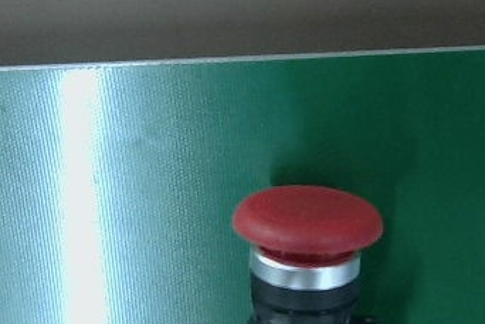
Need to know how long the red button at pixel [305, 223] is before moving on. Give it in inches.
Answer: roughly 1.6 inches
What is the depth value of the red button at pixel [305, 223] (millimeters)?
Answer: roughly 171 millimeters
